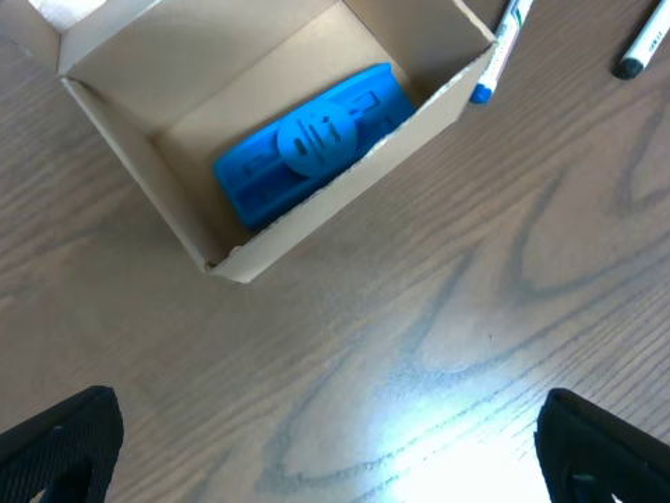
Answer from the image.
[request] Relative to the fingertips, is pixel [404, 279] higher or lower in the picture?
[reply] higher
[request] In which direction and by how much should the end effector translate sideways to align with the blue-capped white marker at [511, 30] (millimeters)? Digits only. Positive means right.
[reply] 133
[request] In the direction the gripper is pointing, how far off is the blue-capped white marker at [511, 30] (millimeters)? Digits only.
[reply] 287
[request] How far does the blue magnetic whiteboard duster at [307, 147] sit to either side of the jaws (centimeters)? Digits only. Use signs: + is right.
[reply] -1.1
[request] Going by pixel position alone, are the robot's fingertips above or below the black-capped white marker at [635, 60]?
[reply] below
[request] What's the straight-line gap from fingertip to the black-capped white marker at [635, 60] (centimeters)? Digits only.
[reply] 34.9
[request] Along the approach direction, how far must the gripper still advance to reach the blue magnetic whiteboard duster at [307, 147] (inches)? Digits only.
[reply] 9.1
